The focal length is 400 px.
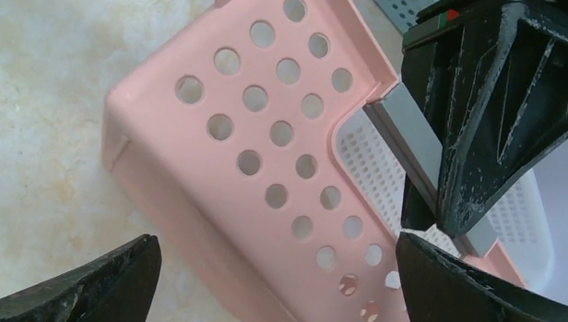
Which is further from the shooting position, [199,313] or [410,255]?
[199,313]

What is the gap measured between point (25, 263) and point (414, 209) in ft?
1.100

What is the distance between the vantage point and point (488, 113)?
0.146 m

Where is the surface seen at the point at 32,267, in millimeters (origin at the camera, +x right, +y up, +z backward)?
(-219, -92, -341)

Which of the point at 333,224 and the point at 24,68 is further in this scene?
the point at 24,68

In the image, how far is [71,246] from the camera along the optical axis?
0.355 m

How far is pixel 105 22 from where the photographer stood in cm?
37.1

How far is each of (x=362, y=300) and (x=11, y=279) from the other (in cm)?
32.4

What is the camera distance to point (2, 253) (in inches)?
13.03

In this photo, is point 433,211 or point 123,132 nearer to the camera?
point 123,132

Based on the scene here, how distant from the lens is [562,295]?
1.625ft

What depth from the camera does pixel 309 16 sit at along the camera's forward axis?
0.141 m

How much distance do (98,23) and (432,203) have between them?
34.0 centimetres

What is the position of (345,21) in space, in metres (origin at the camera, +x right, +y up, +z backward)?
(0.022, 0.049, -0.144)

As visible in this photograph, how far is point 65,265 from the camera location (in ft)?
1.157

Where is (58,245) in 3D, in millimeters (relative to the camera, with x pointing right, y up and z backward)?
(-201, -76, -351)

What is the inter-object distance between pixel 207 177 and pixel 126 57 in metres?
0.296

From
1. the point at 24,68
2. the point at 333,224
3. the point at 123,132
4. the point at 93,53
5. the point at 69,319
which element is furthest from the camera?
the point at 93,53

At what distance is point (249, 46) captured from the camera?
13.4 centimetres

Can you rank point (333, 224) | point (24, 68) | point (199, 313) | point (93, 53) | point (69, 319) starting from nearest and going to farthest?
point (69, 319), point (333, 224), point (24, 68), point (93, 53), point (199, 313)

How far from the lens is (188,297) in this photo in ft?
1.326

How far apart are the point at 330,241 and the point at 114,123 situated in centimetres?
8.4
